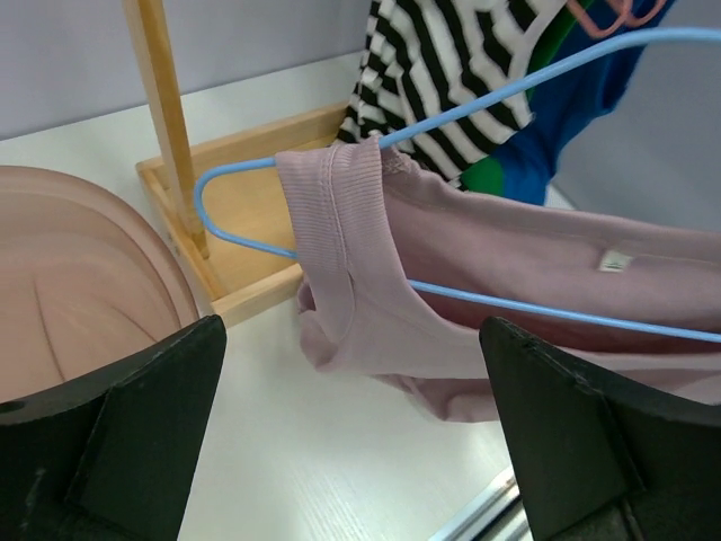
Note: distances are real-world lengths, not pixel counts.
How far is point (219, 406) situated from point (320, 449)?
0.118m

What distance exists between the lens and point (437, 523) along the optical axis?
450 millimetres

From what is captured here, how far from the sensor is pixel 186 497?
0.394 feet

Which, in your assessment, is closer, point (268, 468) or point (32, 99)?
point (268, 468)

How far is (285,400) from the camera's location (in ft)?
1.588

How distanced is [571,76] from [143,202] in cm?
56.3

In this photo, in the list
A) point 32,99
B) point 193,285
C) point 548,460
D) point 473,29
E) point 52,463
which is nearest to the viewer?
point 52,463

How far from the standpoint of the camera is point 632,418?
0.072 meters

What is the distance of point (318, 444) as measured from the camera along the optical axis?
1.532 feet

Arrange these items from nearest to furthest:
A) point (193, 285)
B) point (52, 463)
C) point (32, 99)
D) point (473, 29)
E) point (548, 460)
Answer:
point (52, 463) < point (548, 460) < point (473, 29) < point (193, 285) < point (32, 99)

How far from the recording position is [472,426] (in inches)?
20.04

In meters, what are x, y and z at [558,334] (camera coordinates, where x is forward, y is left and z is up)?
(0.228, -0.102, -0.031)

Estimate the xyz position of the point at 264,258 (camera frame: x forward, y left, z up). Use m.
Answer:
(0.565, 0.126, 0.021)

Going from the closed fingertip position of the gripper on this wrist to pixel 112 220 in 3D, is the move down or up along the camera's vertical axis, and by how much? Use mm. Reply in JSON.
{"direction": "up", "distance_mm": 75}

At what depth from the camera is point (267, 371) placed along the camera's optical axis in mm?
496

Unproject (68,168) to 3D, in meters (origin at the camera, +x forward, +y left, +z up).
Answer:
(0.585, 0.396, 0.143)

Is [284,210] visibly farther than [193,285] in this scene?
Yes

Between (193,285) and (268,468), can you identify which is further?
(193,285)

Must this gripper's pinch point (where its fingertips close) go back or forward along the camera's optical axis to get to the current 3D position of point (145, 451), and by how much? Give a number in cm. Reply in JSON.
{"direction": "back", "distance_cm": 5.4}

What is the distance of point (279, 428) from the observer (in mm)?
468

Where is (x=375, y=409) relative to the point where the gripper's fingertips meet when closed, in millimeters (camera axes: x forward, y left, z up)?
(348, -17, -134)

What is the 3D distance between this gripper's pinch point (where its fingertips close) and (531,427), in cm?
6.2

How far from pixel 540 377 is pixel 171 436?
0.304 ft

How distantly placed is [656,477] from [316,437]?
439 mm

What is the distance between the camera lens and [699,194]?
650 mm

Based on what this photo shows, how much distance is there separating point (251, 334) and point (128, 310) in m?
0.134

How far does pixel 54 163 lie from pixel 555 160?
2.313 ft
